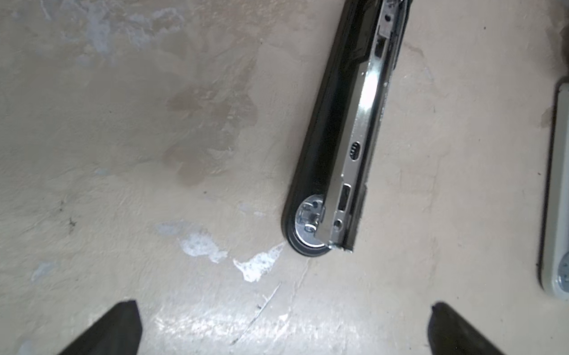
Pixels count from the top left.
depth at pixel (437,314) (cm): 9
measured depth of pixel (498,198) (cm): 23
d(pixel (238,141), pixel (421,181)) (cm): 13
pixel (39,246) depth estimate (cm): 15
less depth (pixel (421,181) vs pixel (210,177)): pixel (210,177)
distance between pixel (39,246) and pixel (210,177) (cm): 9
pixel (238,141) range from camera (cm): 17
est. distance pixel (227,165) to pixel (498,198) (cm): 20
